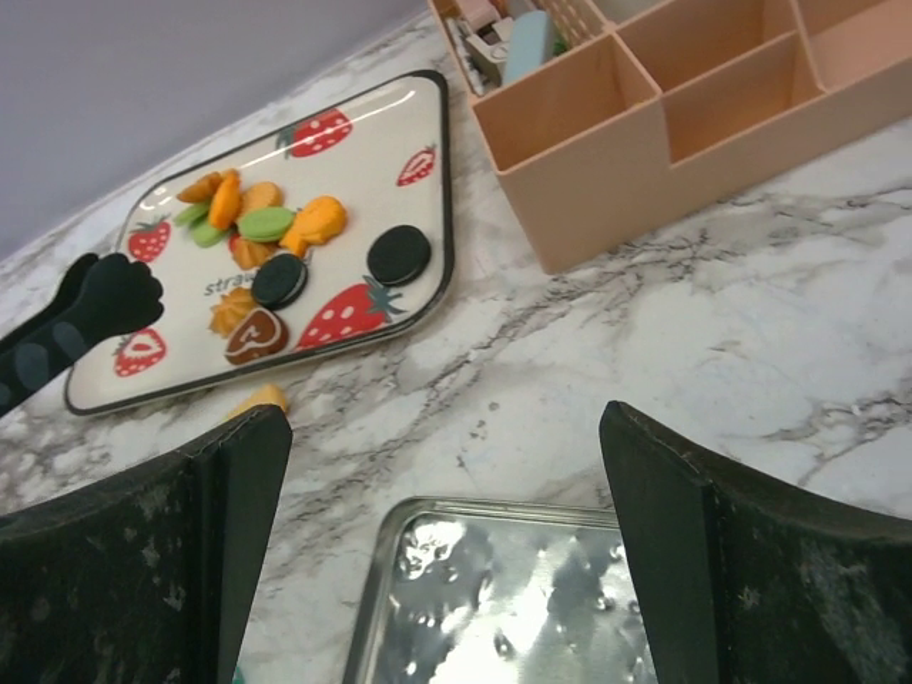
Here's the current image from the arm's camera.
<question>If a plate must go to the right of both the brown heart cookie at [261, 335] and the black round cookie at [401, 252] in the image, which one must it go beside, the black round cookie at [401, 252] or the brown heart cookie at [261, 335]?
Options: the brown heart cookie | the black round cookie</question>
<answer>the black round cookie</answer>
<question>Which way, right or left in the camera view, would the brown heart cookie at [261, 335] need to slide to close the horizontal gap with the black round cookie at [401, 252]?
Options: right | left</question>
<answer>right</answer>
